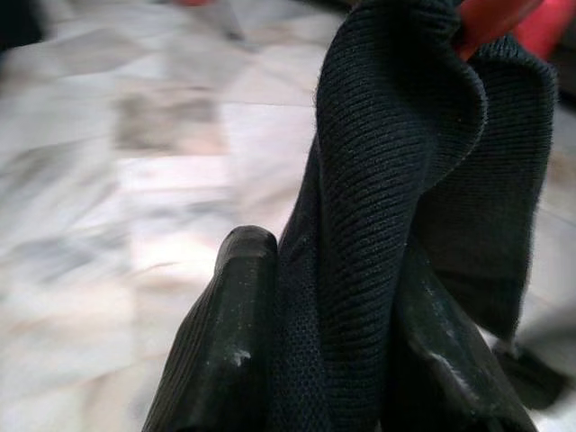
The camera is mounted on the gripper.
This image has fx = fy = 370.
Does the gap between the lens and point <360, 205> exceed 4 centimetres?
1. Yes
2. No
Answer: 1.
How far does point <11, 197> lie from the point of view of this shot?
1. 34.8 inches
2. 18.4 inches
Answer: 1.
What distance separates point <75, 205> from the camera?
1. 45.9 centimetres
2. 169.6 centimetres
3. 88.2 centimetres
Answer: 3.
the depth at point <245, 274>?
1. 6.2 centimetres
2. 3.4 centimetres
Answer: 1.
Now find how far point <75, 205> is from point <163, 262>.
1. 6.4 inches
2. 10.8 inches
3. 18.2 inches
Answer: 2.
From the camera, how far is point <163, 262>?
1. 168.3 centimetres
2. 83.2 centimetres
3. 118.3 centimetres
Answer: 2.
